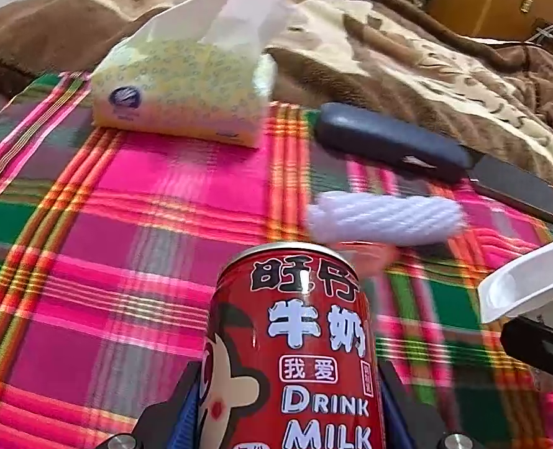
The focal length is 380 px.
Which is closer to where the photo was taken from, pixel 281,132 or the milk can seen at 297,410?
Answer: the milk can seen at 297,410
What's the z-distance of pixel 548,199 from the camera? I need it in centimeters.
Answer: about 36.2 cm
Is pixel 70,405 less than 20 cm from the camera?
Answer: yes
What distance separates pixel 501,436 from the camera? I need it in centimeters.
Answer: about 15.4 cm
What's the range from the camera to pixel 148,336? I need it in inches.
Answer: about 6.3 in
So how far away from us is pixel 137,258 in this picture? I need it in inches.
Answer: about 7.5 in
